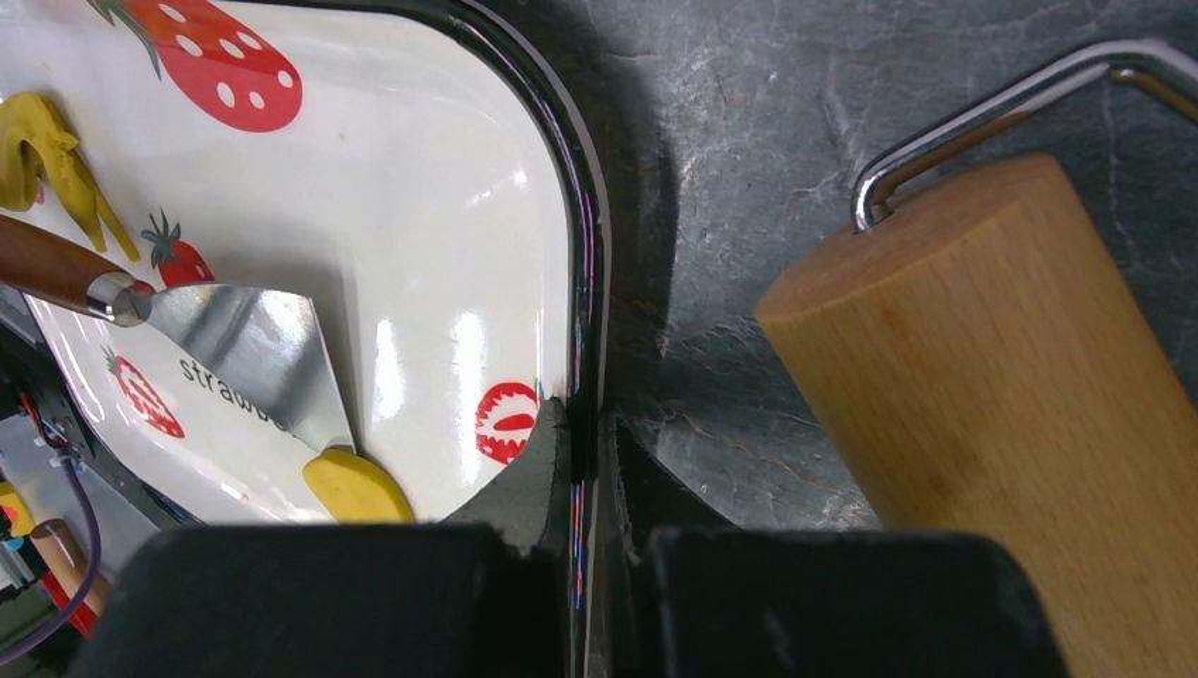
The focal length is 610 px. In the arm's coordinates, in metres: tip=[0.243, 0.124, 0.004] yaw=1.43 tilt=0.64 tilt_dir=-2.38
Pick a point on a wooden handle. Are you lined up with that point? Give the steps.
Wooden handle: at (51, 269)
Going straight down, the gripper lands at: (592, 410)
Offset right in the image ≈ -0.229 m
Offset up in the image ≈ -0.001 m
Image right, in the arm's axes = (cos(yaw), sin(yaw)) = (cos(1.43), sin(1.43)) = (0.140, 0.990)
Image up, in the arm's axes = (-sin(yaw), cos(yaw)) = (-0.990, 0.140)
Move = offset right · image right + offset up · image up = -0.229 · (0.140, 0.990) + (-0.001) · (-0.990, 0.140) = (-0.031, -0.227) m
Target = tip + move = (0.243, 0.124) + (-0.031, -0.227) = (0.212, -0.103) m
Length of the move = √((-0.031)² + (-0.227)²) = 0.229 m
Lined up (within 0.02 m)? 0.229 ≥ 0.02, so no
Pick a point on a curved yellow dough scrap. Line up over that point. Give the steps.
Curved yellow dough scrap: at (38, 144)
Going straight down, the gripper lands at: (592, 410)
Offset right in the image ≈ -0.253 m
Offset up in the image ≈ 0.040 m
Image right, in the arm's axes = (cos(yaw), sin(yaw)) = (cos(1.43), sin(1.43)) = (0.140, 0.990)
Image up, in the arm's axes = (-sin(yaw), cos(yaw)) = (-0.990, 0.140)
Move = offset right · image right + offset up · image up = -0.253 · (0.140, 0.990) + 0.040 · (-0.990, 0.140) = (-0.075, -0.245) m
Target = tip + move = (0.243, 0.124) + (-0.075, -0.245) = (0.168, -0.121) m
Length of the move = √((-0.075)² + (-0.245)²) = 0.256 m
Lined up before moving (within 0.02 m)? 0.256 ≥ 0.02, so no
